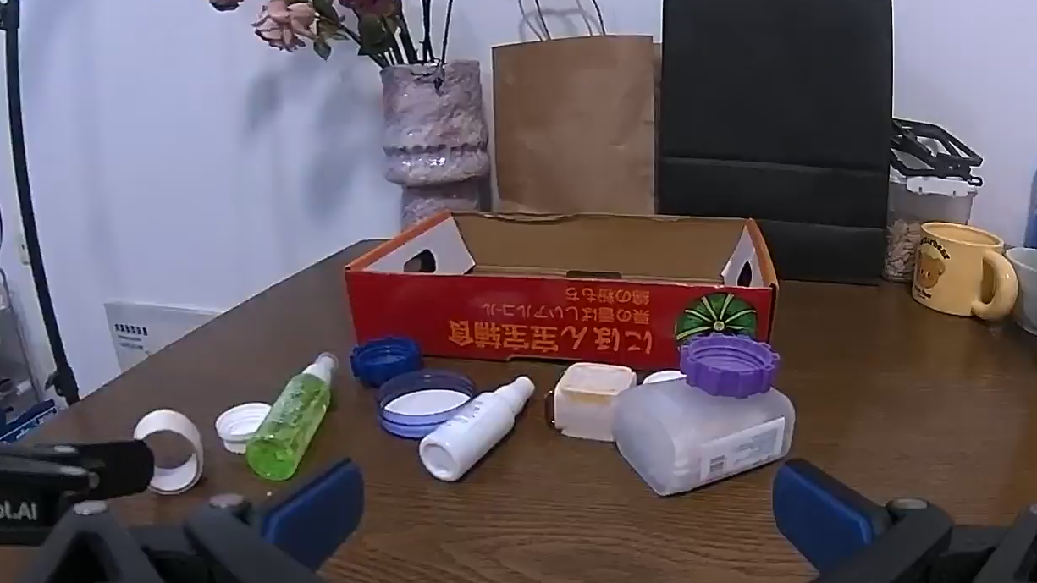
Q: After swapping the positions of the blue cap near 382,359 and the yellow mug in an editor, which side of the blue cap near 382,359 is the yellow mug on, left or right?
A: Left.
Q: If a camera held a short fixed distance away must tile images to capture a whole object, which of the yellow mug or the lavender lid would need more tiles?
A: The yellow mug.
Q: Suppose the yellow mug and the lavender lid trade spots. Would the yellow mug then be the one farther left in the image?
A: Yes.
Q: Which would take more copies to span the length of a table: the lavender lid or the yellow mug?
A: The lavender lid.
Q: Claim one: the lavender lid sits left of the blue cap near 382,359. Claim two: the lavender lid sits right of the blue cap near 382,359. Which claim is false, the second claim or the first claim?
A: The first claim.
Q: If this scene were split into depth-ordered layers for compositing, would the layer for the lavender lid sit below the layer for the yellow mug?
A: No.
